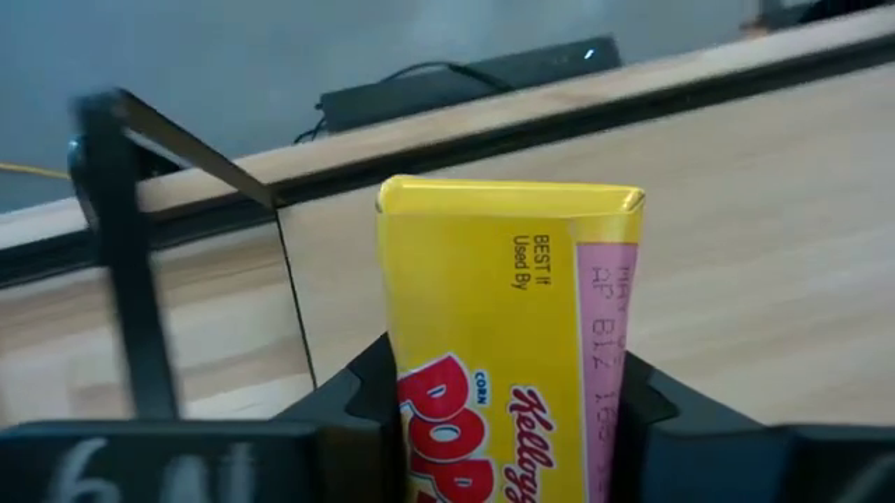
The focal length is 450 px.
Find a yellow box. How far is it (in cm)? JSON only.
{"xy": [508, 253], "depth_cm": 6.4}
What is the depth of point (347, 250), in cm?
23.6
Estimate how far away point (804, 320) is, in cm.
24.4
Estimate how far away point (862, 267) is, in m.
0.249
